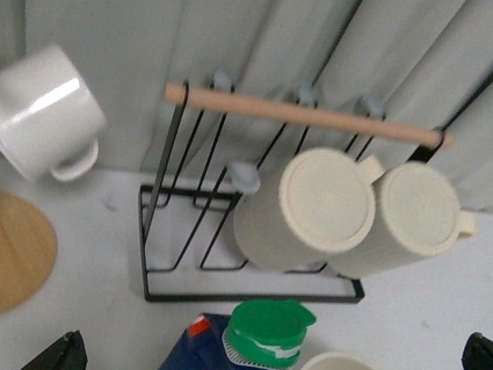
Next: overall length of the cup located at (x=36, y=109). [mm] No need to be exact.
93

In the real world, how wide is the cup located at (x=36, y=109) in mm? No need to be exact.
66

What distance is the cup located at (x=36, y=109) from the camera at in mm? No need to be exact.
286

